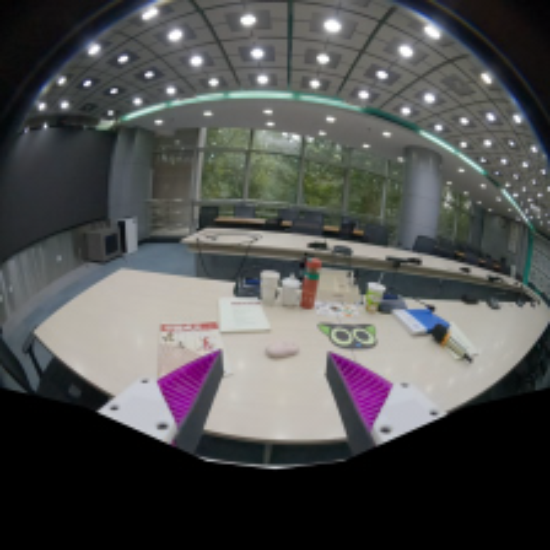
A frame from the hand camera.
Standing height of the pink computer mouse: 28 millimetres.
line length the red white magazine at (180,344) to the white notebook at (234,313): 271 millimetres.
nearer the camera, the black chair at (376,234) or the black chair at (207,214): The black chair at (376,234).
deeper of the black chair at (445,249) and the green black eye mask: The black chair.
